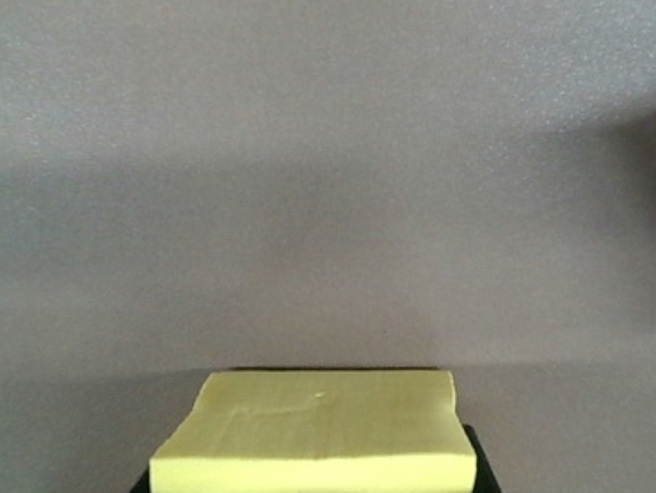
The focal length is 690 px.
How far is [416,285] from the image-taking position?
0.592ft

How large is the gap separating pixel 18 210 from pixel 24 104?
2.8 centimetres

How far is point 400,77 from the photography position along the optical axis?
6.78 inches

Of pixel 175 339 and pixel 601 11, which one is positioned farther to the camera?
pixel 175 339

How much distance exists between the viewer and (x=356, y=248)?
18.0 cm

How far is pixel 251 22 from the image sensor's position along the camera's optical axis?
0.173m

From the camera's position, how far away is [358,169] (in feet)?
0.579

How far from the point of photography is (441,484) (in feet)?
0.415

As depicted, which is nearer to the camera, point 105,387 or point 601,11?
point 601,11

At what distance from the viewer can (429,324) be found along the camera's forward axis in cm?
18.2

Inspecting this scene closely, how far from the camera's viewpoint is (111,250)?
18.5 cm

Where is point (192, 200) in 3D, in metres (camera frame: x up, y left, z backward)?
(0.012, 0.035, -0.181)

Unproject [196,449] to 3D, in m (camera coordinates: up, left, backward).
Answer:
(-0.038, 0.024, -0.132)

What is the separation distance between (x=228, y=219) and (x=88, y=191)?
0.124 ft

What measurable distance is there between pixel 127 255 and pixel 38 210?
26 mm

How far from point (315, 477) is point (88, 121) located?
109 mm

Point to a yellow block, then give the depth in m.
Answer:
[312,486], 0.127 m
